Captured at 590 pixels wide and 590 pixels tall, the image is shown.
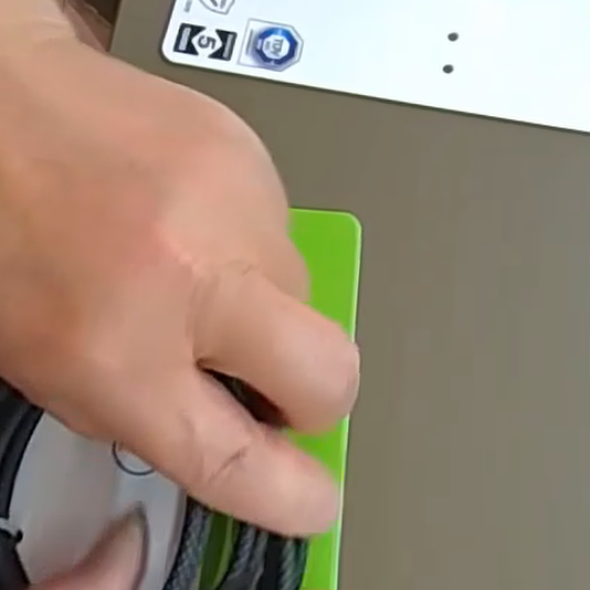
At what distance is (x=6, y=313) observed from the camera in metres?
0.166

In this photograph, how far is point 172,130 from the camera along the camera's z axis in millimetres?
178

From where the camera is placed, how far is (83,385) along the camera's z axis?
0.551 ft

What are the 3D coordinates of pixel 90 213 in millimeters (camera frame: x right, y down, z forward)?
(-39, -17, 165)

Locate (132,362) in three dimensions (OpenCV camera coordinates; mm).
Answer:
(-30, 11, 166)

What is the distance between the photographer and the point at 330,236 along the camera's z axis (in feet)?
0.766

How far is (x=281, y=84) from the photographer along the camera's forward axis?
0.240 m

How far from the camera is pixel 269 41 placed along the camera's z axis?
0.241m

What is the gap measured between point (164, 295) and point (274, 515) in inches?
2.34

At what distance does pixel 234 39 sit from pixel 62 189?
0.319ft

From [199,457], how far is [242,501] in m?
0.017

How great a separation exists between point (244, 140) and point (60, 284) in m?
0.054

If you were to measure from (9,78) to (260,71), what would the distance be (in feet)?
0.276

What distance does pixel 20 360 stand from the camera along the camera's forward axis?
17.0 centimetres

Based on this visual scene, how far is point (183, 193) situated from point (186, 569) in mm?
79

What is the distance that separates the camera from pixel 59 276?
0.532ft

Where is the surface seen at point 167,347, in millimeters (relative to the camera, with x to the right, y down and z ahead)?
(-24, 9, 167)

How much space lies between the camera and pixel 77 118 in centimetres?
17.3
